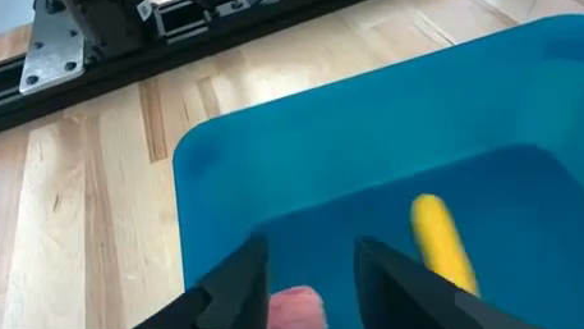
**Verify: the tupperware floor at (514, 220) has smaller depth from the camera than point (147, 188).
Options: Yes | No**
Yes

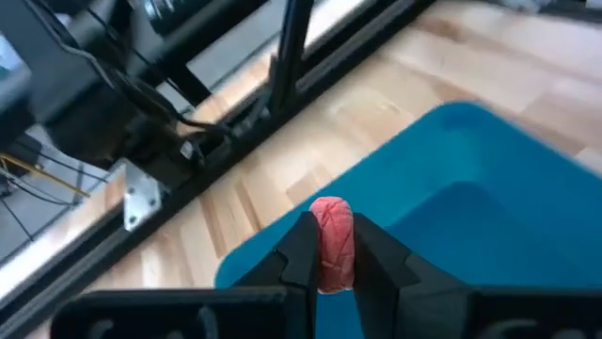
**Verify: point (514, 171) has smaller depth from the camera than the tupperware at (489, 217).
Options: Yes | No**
Yes

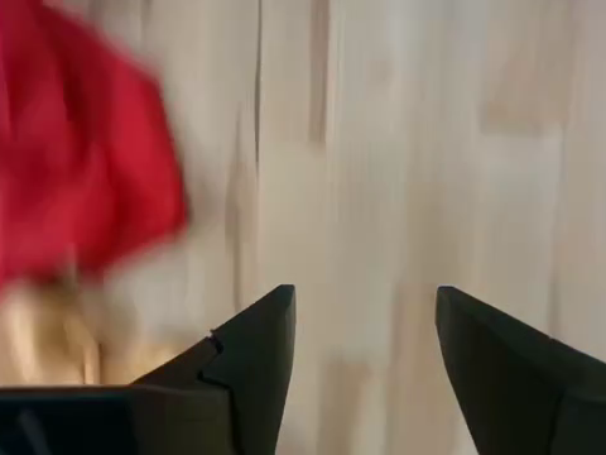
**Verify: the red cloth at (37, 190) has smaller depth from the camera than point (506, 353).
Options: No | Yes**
No

